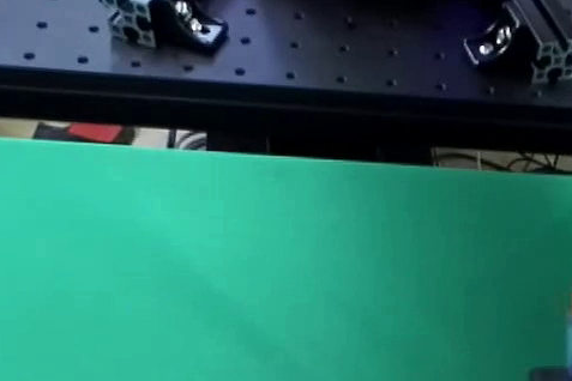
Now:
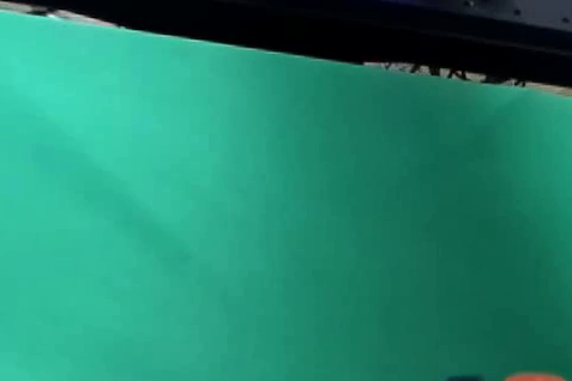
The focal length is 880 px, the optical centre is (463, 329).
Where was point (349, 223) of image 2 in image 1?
[446, 329]
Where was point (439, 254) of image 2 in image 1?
[529, 353]
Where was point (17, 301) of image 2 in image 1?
out of view
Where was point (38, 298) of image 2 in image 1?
out of view
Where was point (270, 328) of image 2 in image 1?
out of view
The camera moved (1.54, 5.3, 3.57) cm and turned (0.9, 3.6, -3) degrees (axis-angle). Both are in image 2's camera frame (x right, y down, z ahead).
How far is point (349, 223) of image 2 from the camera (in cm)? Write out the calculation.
Same point in image 1: (446, 329)
Lens distortion: small
Corrected for the turn = (446, 329) rotated by (-0.9, -3.6, 3) degrees = (390, 341)
Parallax in y = 341 − 223 = 118 px
Pixels from centre = 341 − 329 = 12 px
Depth = (focal length × move down − pixels from centre × move ahead) / parallax = (880 × 5.3 − 12 × 3.57) / 118 = (4664 − 42.84) / 118 = 4621.16 / 118 = 39.2 cm
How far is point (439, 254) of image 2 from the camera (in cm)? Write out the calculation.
Same point in image 1: (529, 353)
Lens distortion: small
Corrected for the turn = (529, 353) rotated by (-0.9, -3.6, 3) degrees = (472, 369)
Parallax in y = 369 − 254 = 115 px
Pixels from centre = 369 − 329 = 40 px
Depth = (focal length × move down − pixels from centre × move ahead) / parallax = (880 × 5.3 − 40 × 3.57) / 115 = (4664 − 142.8) / 115 = 4521.2 / 115 = 39.3 cm
